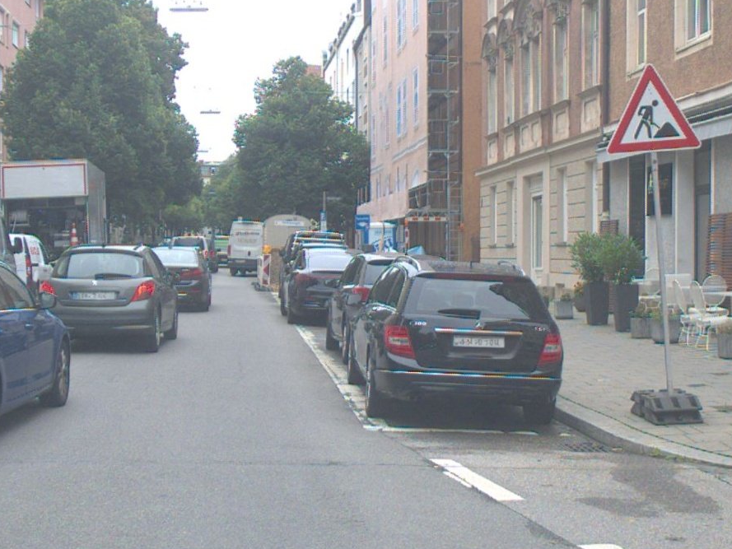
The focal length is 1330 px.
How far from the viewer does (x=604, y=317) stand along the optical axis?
24.6m

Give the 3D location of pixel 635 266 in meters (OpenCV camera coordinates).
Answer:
(4.55, -0.13, 22.66)

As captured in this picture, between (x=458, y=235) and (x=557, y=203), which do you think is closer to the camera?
(x=557, y=203)

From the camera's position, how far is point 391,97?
5719 cm

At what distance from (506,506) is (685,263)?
56.7 ft

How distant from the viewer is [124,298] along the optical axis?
59.4ft

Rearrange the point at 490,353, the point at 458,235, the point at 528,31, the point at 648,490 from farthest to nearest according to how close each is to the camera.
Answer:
the point at 458,235
the point at 528,31
the point at 490,353
the point at 648,490

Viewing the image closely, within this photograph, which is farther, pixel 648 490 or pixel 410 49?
pixel 410 49

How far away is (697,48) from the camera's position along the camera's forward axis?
23.7 meters

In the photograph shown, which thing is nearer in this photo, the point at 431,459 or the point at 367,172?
the point at 431,459

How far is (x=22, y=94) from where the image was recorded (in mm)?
56641

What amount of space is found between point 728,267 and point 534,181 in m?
15.5

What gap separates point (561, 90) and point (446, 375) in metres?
23.1

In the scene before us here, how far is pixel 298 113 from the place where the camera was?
7296 centimetres

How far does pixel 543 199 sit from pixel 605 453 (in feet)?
88.1

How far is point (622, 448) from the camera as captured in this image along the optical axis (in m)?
11.2

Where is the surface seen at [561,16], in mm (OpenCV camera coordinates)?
(4844, -6131, 33089)

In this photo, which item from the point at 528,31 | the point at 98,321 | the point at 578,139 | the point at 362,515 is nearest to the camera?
the point at 362,515

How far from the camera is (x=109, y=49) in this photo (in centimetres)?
5719

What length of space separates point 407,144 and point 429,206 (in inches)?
199

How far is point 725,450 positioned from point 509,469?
249 cm

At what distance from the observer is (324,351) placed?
1974cm

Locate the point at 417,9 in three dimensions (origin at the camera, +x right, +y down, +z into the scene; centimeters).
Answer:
(191, -939, 4931)
